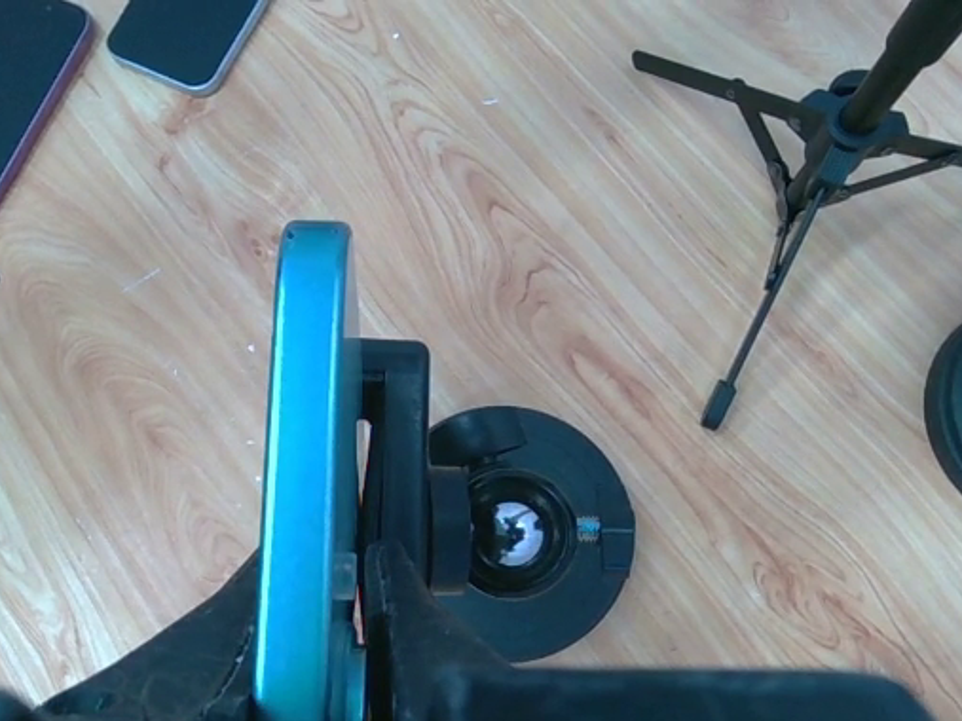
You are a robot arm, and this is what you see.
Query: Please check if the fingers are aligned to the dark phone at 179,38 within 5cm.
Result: No
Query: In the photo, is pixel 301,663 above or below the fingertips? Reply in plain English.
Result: In the photo, pixel 301,663 is below the fingertips.
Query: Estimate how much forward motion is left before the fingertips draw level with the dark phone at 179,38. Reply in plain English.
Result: Along the tool axis, the dark phone at 179,38 sits beyond the tool tip by 36.8cm.
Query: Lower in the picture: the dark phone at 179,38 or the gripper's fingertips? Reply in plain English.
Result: The gripper's fingertips are lower in the picture.
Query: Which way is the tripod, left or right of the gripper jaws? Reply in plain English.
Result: From the hand's current position, the tripod is to the right.
